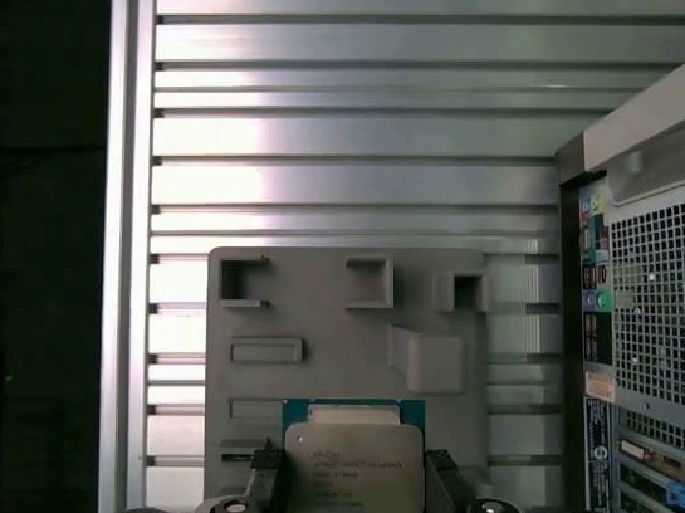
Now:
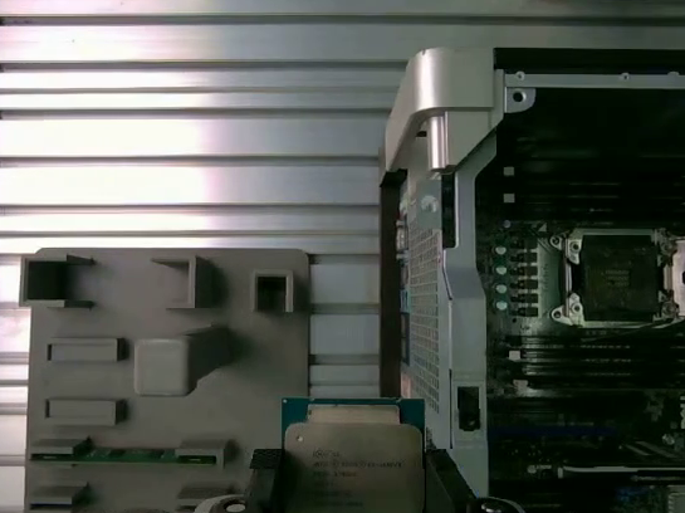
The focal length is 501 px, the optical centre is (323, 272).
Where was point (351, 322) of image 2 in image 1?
[525, 321]
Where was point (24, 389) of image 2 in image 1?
[200, 389]
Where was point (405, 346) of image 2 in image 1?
[597, 345]
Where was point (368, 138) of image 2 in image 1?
[542, 140]
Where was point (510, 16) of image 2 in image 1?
[676, 18]
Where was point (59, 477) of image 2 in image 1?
[240, 478]
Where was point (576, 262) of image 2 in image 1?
out of view
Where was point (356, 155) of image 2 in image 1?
[527, 156]
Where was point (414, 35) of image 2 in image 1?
[580, 37]
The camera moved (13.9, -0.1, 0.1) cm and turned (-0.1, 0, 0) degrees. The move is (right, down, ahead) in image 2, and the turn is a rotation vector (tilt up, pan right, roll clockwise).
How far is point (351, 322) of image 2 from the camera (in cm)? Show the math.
Same point in image 1: (525, 321)
Lens distortion: small
With the camera's turn undone = (525, 321) rotated by (0.1, 0, 0) degrees = (525, 320)
Parallax in x = 525 - 351 = 174 px
Pixels from centre = 525 - 323 = 202 px
Depth = (focal length * move right - pixels from centre * move ahead) / parallax = (501 * 13.9 - 202 * 0.1) / 174 = (6963.9 - 20.2) / 174 = 6943.7 / 174 = 39.9 cm
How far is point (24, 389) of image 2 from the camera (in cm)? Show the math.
Same point in image 1: (200, 389)
Lens distortion: small
With the camera's turn undone = (200, 389) rotated by (0.1, 0, 0) degrees = (200, 388)
Parallax in x = 200 - 24 = 176 px
Pixels from centre = 200 - 323 = -123 px
Depth = (focal length * move right - pixels from centre * move ahead) / parallax = (501 * 13.9 - (-123) * 0.1) / 176 = (6963.9 - (-12.3)) / 176 = 6976.2 / 176 = 39.6 cm
